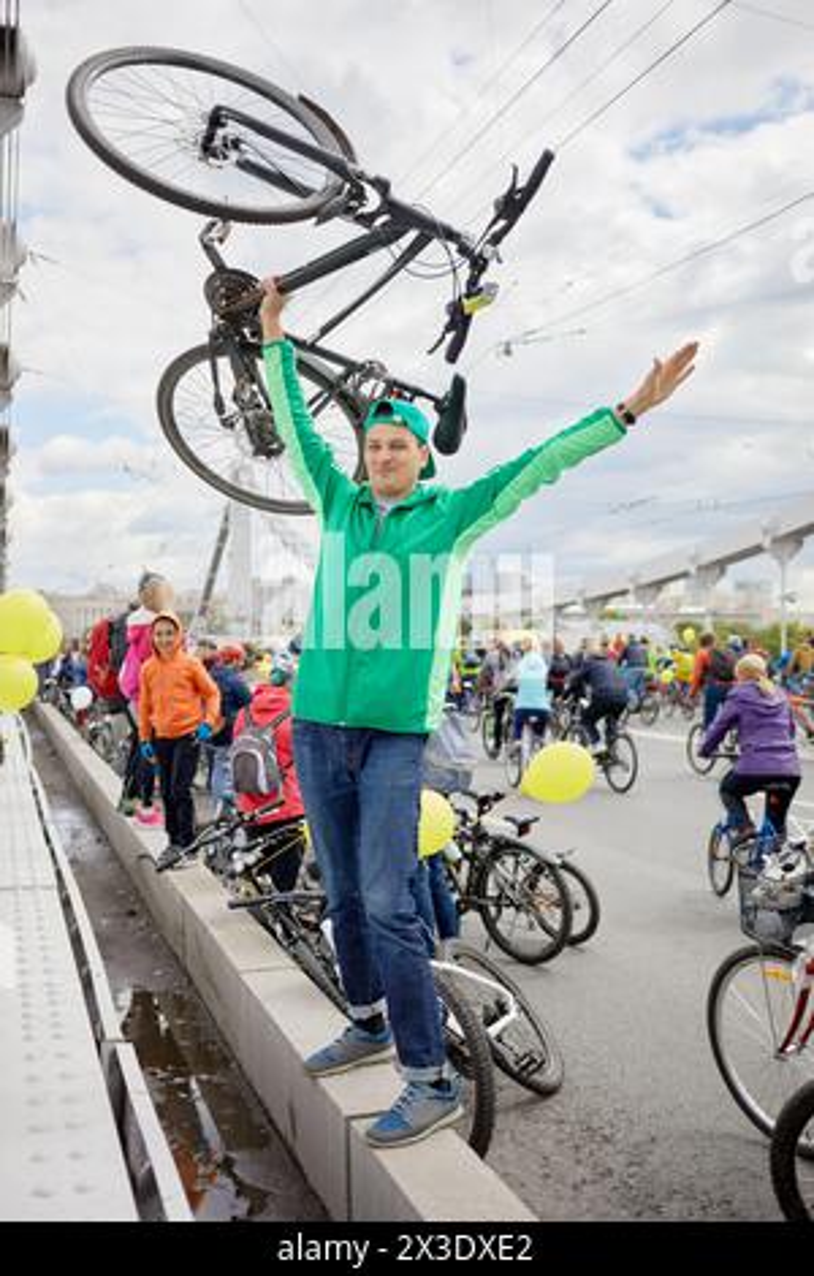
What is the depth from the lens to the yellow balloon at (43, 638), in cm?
725.0
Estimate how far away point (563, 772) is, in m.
5.465
